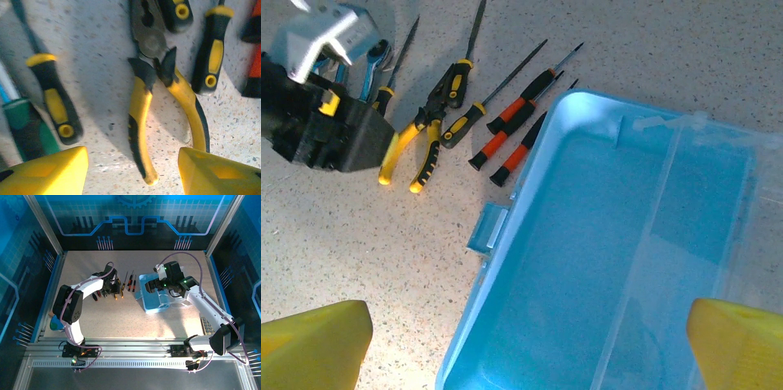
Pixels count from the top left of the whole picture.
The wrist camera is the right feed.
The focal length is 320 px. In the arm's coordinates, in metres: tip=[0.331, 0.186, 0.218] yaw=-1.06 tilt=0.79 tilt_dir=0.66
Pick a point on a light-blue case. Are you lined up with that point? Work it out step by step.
Light-blue case: pixel (587, 268)
Spot straight below the gripper: (563, 307)
Error right in the picture ~ 0.024 m
Error up in the picture ~ 0.034 m
Picture right, in the arm's axes = (cos(yaw), sin(yaw)) = (cos(-1.06), sin(-1.06)) = (0.489, -0.872)
Picture up, in the arm's axes = (-sin(yaw), cos(yaw)) = (0.872, 0.489)
Move = error right * picture right + error up * picture up = 0.024 * (0.489, -0.872) + 0.034 * (0.872, 0.489) = (0.041, -0.004) m
New position = tip + move = (0.331, 0.186) + (0.041, -0.004) = (0.372, 0.182) m
Distance to move = sqrt(0.041**2 + (-0.004)**2) = 0.041 m
Lined up (within 0.02 m)? 0.041 >= 0.02, so no
